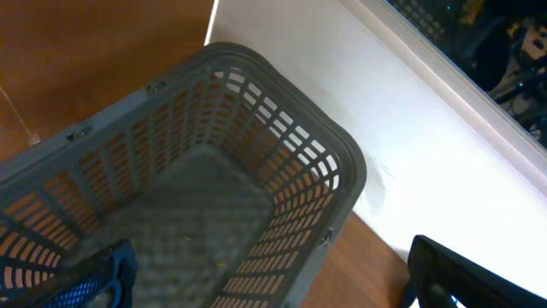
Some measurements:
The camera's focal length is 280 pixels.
1. Can you tell me the distance from the gripper's fingers to the grey basket near (225, 108)?
roughly 43.7cm
